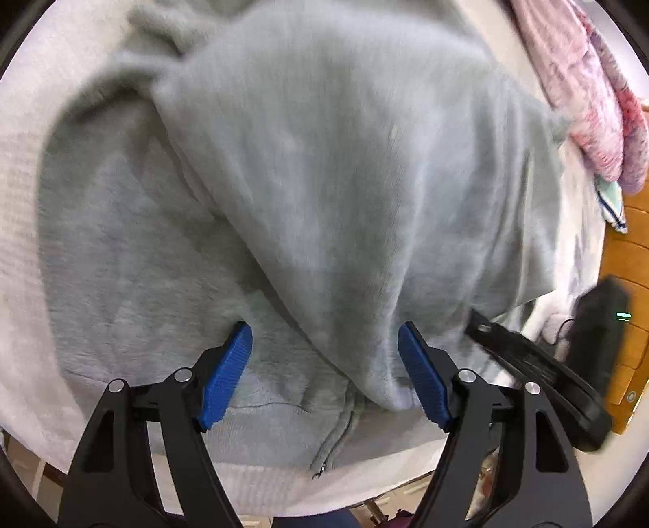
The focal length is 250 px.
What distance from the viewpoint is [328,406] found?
14.4 cm

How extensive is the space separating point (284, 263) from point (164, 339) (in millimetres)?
72

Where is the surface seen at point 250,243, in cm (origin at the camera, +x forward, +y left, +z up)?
(10.1, 3.1, 0.9)

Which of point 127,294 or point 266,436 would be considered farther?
point 266,436

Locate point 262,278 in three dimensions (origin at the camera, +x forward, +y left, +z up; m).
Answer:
(0.113, 0.029, -0.007)

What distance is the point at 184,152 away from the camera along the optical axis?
83 mm

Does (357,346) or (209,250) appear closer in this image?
(209,250)

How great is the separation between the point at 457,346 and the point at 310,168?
16.4 centimetres

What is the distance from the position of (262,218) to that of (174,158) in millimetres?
49

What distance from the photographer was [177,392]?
0.065m

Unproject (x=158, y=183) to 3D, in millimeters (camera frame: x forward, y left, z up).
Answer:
(86, 71, 34)

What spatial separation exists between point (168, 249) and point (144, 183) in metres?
0.032

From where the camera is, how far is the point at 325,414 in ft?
0.476

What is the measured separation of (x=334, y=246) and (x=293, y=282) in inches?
0.93

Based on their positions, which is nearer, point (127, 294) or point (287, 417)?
point (127, 294)

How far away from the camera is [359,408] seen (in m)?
0.152

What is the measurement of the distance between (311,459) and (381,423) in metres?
0.062

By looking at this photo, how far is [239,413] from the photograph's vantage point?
0.123m

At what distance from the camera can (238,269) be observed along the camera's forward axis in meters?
0.108

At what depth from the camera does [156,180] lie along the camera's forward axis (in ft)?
0.280

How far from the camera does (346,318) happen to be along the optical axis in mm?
119

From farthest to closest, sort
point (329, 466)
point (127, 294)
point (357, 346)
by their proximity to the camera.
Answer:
point (329, 466), point (357, 346), point (127, 294)

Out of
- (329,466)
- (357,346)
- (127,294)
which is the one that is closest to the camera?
(127,294)
